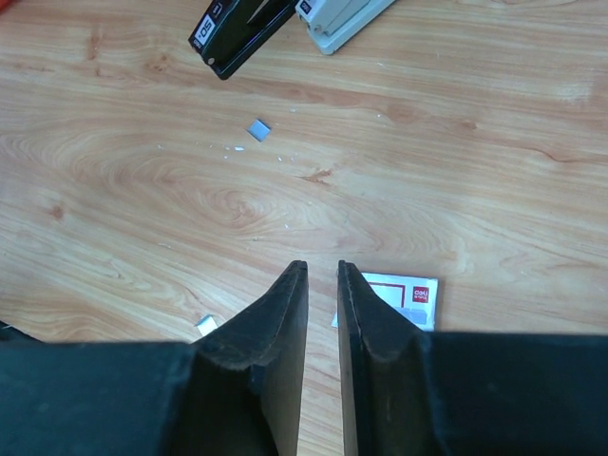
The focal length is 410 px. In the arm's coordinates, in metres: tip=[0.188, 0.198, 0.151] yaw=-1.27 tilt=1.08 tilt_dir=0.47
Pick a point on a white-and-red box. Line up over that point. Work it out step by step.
White-and-red box: pixel (408, 294)
Where the gripper would land: (379, 286)
Offset right in the image ≈ 0.020 m
Offset up in the image ≈ -0.006 m
Image right, in the arm's axes = (cos(yaw), sin(yaw)) = (cos(-1.27), sin(-1.27)) = (0.296, -0.955)
Image up, in the arm's axes = (-sin(yaw), cos(yaw)) = (0.955, 0.296)
Move = offset right × image right + offset up × image up = 0.020 × (0.296, -0.955) + (-0.006) × (0.955, 0.296) = (0.000, -0.021) m
New position = tip + move = (0.188, 0.198) + (0.000, -0.021) = (0.188, 0.177) m
Length of the move = √(0.000² + (-0.021)²) = 0.021 m
Already lined up (within 0.02 m)? 0.021 ≥ 0.02, so no
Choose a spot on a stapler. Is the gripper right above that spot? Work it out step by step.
Stapler: pixel (240, 23)
Where the gripper would land: (379, 286)
Offset right in the image ≈ -0.095 m
Offset up in the image ≈ 0.202 m
Image right, in the arm's axes = (cos(yaw), sin(yaw)) = (cos(-1.27), sin(-1.27)) = (0.296, -0.955)
Image up, in the arm's axes = (-sin(yaw), cos(yaw)) = (0.955, 0.296)
Move = offset right × image right + offset up × image up = -0.095 × (0.296, -0.955) + 0.202 × (0.955, 0.296) = (0.165, 0.151) m
New position = tip + move = (0.188, 0.198) + (0.165, 0.151) = (0.353, 0.349) m
Length of the move = √(0.165² + 0.151²) = 0.224 m
Lined up (within 0.02 m)? 0.224 ≥ 0.02, so no
